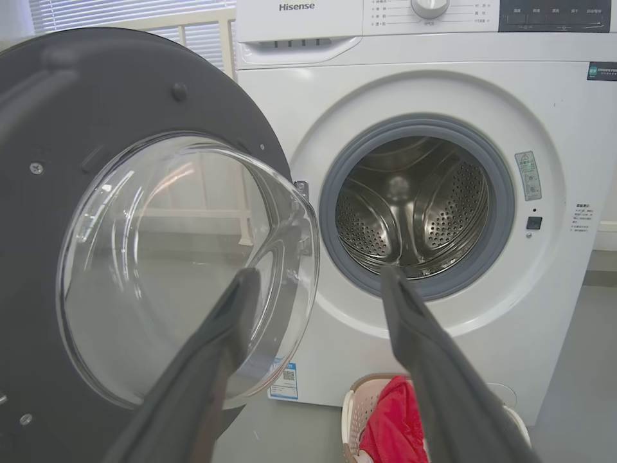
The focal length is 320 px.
the clothes at (392, 425) distance from the spot at pixel (117, 407) (millimeters):
443
camera-to-clothes at (392, 425) distance (millimeters):
533
Euclidean the spot at pixel (31, 48)–the spot at pixel (132, 271) (millimeters):
162
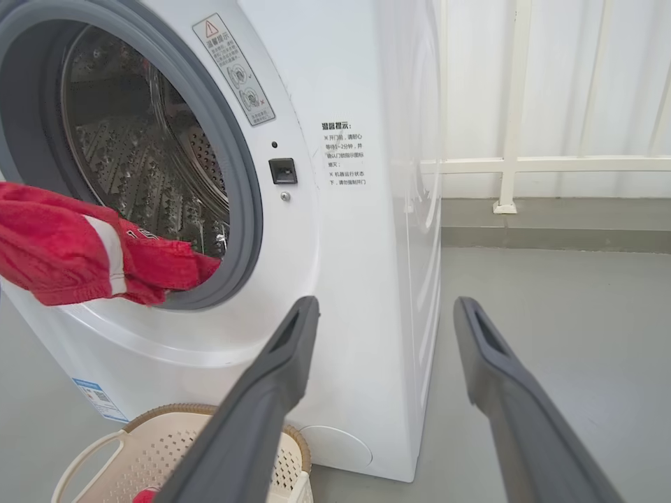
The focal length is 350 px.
the spot at pixel (76, 419) distance from the spot at pixel (285, 163) (millimeters):
731
camera-to-spot at pixel (285, 163) distance (millimeters):
284
Euclidean the spot at pixel (170, 102)–the spot at pixel (619, 423) (millimeters):
887
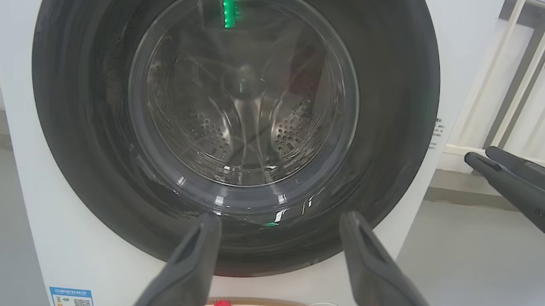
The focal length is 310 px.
the white railing at (540, 74) distance from the spot at pixel (284, 69) (millimeters):
1571
camera-to-spot at pixel (284, 69) distance (millimeters):
399
Euclidean the spot at pixel (253, 106)–the spot at pixel (485, 208) (millimeters):
1339
